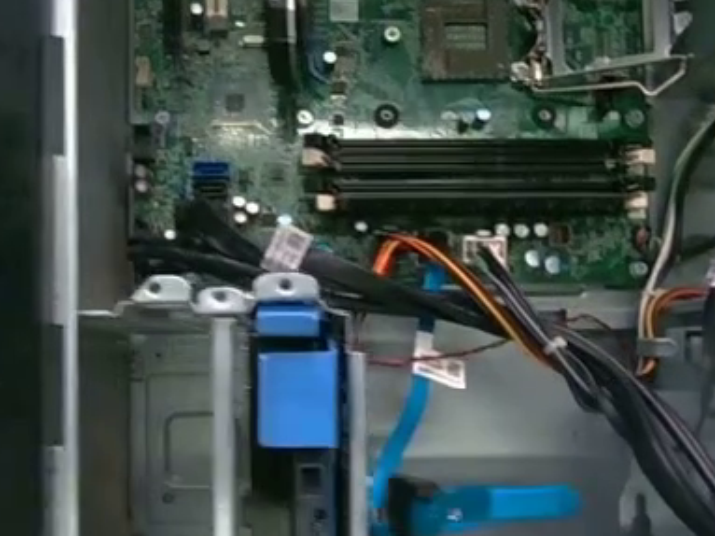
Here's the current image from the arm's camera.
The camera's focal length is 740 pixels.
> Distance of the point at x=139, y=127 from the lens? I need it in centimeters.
34.0cm.
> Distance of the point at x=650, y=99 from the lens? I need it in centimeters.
37.6cm.
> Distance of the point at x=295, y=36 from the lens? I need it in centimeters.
29.6cm.
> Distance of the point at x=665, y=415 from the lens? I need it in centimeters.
27.1cm.
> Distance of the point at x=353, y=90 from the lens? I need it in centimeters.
35.9cm.
